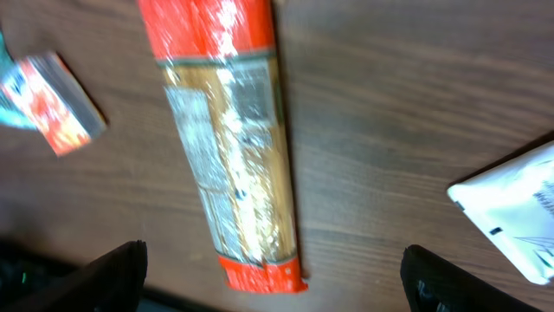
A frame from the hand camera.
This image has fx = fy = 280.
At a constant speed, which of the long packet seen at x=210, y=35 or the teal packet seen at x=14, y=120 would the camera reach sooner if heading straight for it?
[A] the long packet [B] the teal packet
[A]
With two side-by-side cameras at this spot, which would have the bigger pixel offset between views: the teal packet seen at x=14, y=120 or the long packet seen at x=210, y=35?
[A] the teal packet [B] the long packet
[B]
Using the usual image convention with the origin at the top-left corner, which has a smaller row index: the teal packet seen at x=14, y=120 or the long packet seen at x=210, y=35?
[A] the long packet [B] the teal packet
[A]
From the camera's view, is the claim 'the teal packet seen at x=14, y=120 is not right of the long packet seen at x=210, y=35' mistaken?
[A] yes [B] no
[B]
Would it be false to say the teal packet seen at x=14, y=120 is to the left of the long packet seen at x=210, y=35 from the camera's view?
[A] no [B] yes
[A]
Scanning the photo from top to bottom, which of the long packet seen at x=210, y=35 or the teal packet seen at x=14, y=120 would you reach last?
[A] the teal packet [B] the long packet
[A]
